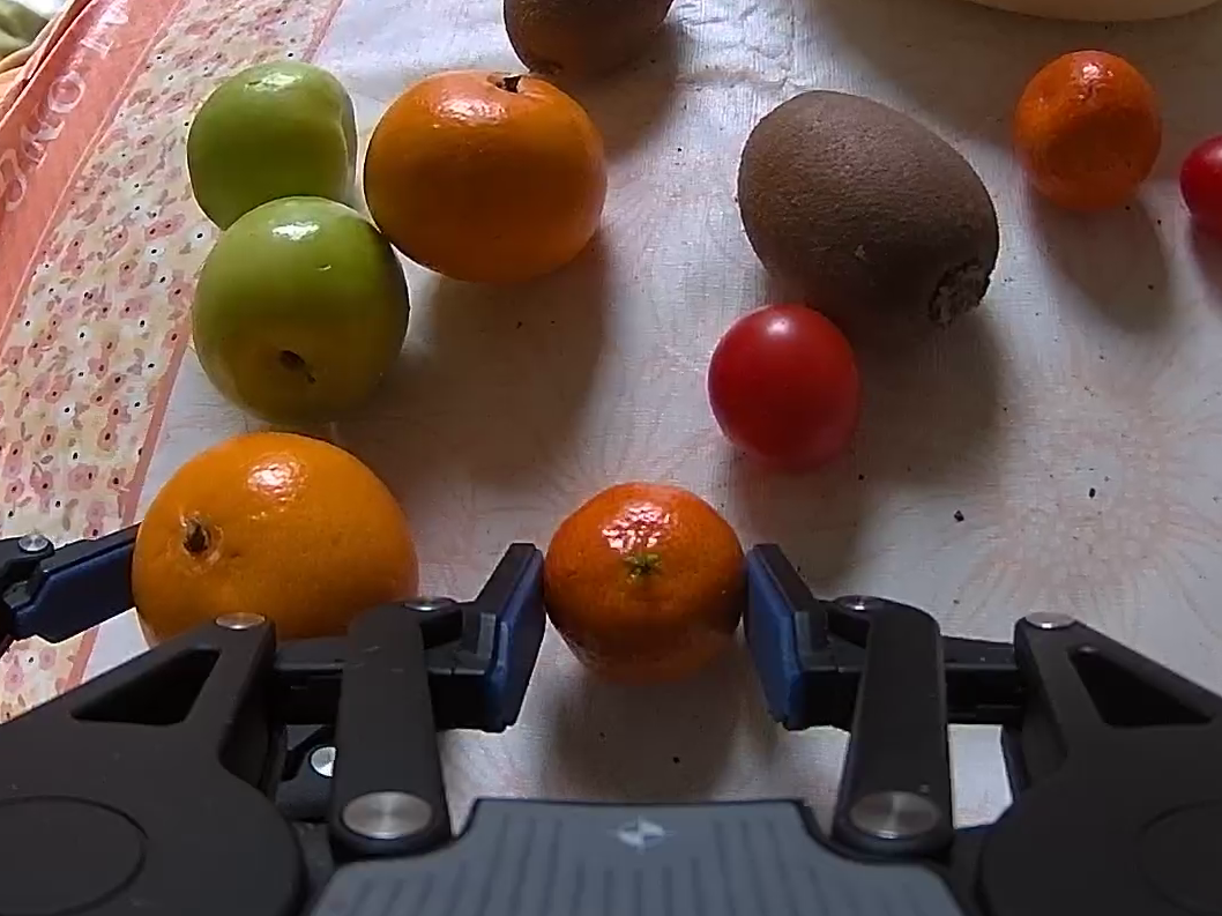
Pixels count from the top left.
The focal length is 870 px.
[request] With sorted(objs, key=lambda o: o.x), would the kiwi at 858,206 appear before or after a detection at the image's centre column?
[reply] after
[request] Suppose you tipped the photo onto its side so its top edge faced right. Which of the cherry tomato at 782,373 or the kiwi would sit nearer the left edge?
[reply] the cherry tomato
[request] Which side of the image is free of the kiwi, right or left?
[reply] left
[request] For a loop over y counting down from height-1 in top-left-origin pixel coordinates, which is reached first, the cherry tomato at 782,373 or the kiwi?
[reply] the cherry tomato
